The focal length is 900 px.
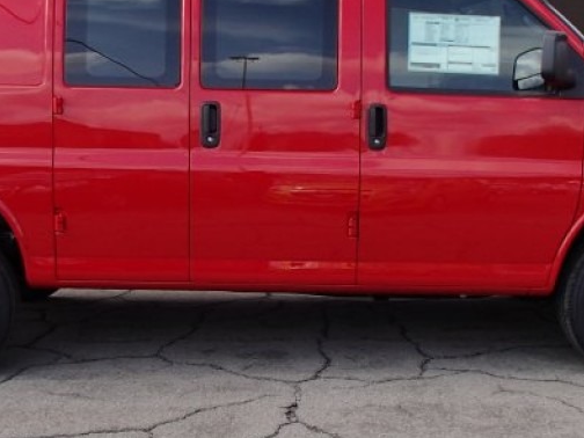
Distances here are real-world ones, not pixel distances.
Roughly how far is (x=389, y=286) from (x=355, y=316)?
1.35 m

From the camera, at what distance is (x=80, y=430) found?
13.4ft

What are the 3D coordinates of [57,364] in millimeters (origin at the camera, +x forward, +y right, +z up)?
(5066, -1338, -829)

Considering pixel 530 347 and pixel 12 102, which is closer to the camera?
pixel 12 102

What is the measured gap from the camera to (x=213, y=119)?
4620 mm

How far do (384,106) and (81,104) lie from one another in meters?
1.55

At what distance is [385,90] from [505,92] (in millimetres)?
631

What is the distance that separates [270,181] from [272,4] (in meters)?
0.93

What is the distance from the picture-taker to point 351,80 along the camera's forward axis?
15.3 feet

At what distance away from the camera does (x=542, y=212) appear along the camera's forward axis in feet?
15.5

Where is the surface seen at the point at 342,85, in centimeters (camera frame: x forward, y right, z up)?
(465, 26, 68)

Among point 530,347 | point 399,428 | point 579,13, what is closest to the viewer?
point 399,428

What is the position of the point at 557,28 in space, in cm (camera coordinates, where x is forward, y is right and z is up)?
(477, 138, 99)

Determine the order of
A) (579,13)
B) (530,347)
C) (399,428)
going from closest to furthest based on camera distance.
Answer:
(399,428) → (530,347) → (579,13)

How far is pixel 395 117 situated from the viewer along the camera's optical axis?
4.66 meters

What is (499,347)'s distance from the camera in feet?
17.9

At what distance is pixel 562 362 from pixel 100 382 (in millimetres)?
2604

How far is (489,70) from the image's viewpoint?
4.75m

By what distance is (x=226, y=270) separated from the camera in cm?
475

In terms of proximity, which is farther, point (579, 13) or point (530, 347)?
point (579, 13)

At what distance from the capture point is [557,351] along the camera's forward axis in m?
5.40

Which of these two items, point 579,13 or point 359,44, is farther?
point 579,13

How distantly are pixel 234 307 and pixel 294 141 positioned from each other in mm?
2048
